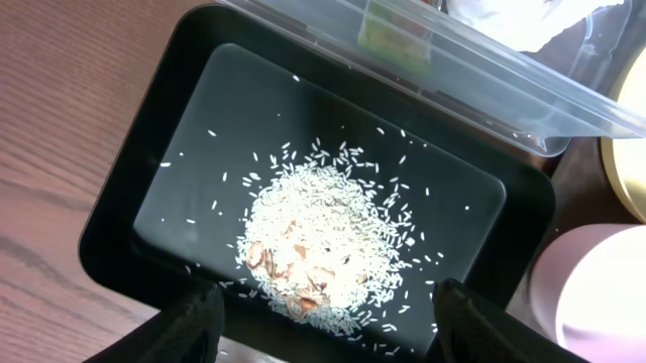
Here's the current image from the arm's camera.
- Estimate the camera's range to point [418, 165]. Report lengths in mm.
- 247 mm
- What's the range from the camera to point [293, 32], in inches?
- 8.9 in
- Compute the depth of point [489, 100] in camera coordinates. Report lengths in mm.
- 220 mm
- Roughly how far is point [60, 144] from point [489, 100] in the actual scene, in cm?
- 30.0 cm
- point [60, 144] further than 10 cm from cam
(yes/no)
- Yes
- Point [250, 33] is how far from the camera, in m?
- 0.223 m
